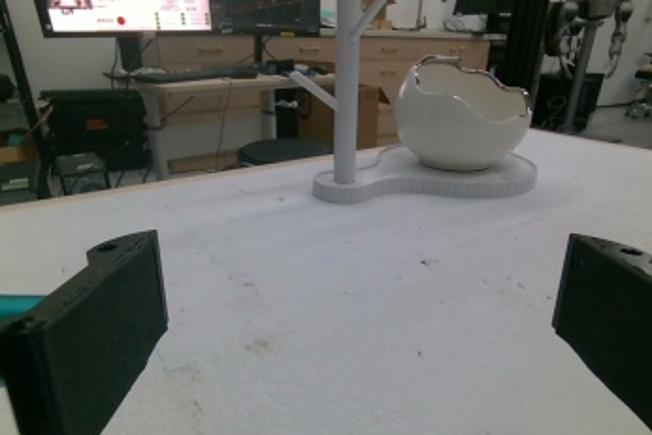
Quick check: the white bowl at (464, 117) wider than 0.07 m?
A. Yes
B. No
A
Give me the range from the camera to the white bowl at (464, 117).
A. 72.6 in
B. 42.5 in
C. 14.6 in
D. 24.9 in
C
